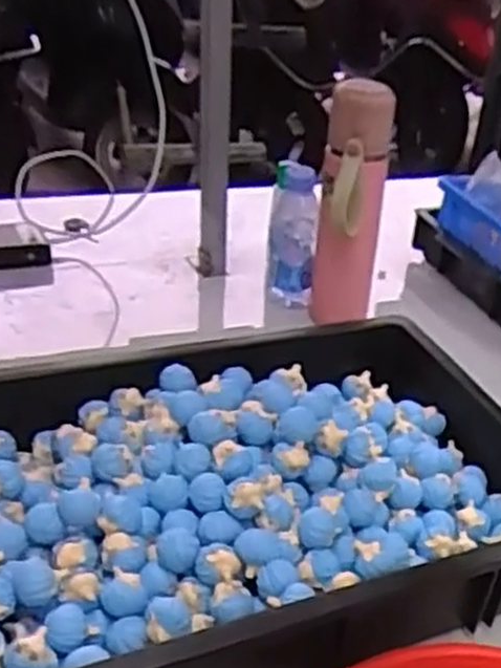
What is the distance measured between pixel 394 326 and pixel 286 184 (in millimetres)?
239

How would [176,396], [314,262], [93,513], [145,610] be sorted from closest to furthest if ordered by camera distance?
1. [145,610]
2. [93,513]
3. [176,396]
4. [314,262]

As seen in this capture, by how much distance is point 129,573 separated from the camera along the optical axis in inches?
21.16

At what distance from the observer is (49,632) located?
19.40 inches

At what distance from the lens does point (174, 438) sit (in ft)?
2.01

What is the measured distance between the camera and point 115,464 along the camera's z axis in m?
0.60

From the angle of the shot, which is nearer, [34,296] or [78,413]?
[78,413]

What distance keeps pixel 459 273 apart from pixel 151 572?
0.61m

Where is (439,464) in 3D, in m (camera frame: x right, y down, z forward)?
(0.147, 0.101, 0.632)

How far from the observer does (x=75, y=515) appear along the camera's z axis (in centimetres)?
56.9

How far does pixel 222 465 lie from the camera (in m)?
0.59

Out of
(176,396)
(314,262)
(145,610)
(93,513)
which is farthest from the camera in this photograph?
(314,262)

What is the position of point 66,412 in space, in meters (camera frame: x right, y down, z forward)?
(-0.140, 0.063, 0.677)

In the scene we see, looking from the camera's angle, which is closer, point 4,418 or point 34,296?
point 4,418

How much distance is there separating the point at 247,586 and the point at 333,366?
0.884 ft

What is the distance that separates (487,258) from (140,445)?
520 millimetres

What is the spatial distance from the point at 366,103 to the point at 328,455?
377 mm

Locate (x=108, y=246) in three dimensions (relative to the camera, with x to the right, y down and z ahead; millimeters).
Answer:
(-164, -99, 1055)

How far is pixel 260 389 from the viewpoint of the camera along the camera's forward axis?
0.68 metres

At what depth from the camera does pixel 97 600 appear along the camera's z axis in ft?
1.71

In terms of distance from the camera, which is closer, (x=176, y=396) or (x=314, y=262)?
(x=176, y=396)

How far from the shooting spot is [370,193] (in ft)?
2.81

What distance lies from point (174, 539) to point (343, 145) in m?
0.46
